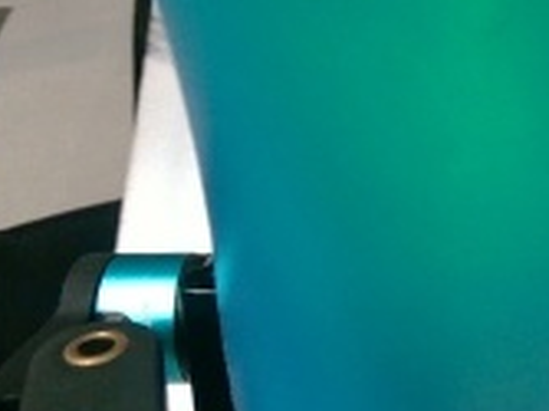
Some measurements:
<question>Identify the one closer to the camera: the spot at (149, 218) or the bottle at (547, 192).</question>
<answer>The bottle at (547, 192)</answer>
